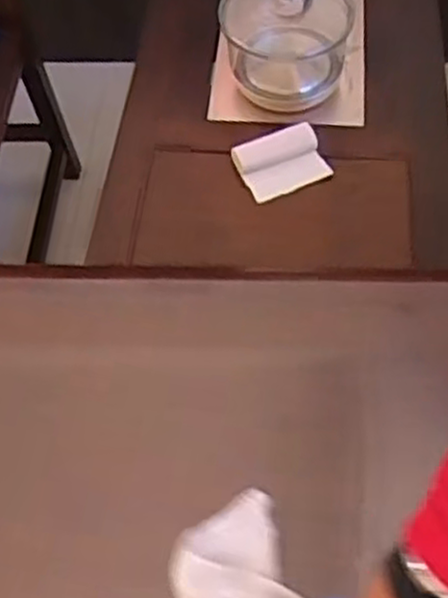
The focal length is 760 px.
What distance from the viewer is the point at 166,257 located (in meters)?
0.806

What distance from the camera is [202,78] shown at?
4.048 feet

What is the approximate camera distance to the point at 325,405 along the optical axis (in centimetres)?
66.0

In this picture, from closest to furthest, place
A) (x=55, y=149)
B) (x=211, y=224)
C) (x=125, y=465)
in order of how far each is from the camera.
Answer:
(x=125, y=465) → (x=211, y=224) → (x=55, y=149)

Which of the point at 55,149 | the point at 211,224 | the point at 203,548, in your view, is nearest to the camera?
the point at 203,548

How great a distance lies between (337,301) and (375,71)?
440mm

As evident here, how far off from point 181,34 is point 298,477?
2.628ft

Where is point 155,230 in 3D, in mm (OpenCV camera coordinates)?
(-76, -76, 842)

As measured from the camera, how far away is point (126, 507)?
0.632 meters

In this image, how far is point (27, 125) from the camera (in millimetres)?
1577

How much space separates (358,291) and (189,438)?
20.5 cm

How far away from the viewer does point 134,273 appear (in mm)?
740

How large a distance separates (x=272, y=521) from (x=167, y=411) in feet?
0.443

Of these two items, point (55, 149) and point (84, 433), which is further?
point (55, 149)

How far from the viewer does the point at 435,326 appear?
2.204 ft

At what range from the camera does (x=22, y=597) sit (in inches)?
23.33

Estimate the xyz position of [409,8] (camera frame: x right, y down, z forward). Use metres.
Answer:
(0.257, -0.404, 1.028)

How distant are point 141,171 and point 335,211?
0.232 metres

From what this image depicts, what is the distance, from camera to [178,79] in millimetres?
1238

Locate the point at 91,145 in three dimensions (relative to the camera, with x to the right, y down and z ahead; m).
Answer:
(-0.295, -0.343, 1.696)

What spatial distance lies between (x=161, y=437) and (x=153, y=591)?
0.120m

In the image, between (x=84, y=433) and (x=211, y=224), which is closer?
(x=84, y=433)

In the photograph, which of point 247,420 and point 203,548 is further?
point 247,420
